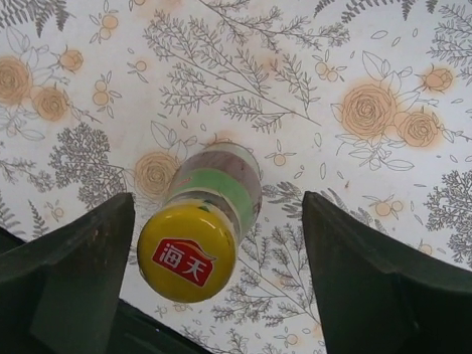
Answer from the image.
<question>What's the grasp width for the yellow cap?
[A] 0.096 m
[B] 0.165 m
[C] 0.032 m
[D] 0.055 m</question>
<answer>C</answer>
